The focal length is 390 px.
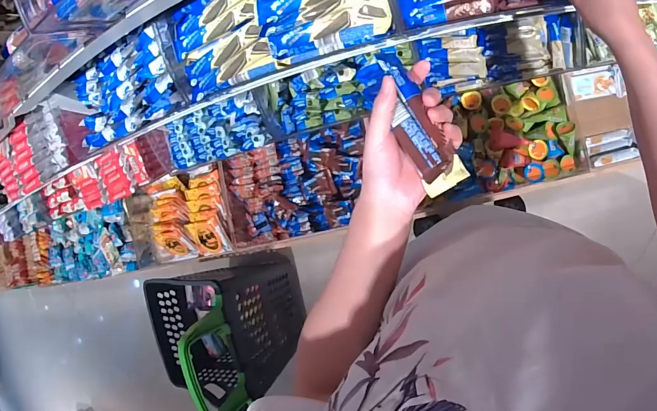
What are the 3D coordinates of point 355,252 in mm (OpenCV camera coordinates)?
(25, 46, 380)

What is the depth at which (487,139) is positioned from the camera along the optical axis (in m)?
0.845

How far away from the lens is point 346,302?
37.6cm

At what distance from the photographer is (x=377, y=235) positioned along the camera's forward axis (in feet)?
1.212

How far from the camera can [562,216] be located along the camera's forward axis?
1183mm

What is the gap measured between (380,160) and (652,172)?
0.864 feet

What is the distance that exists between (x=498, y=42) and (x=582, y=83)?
323 mm

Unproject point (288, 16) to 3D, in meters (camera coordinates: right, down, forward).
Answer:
(-0.057, -0.208, 0.408)

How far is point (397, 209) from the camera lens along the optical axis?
0.366 metres

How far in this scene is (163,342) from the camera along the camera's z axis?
1238 mm

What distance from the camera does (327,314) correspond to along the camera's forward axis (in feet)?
1.263

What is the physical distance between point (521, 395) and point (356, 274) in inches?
8.84

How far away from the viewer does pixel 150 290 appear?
4.148 ft

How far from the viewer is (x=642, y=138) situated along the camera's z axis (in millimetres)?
275

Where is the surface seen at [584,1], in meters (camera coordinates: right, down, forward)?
(0.239, -0.206, 0.285)
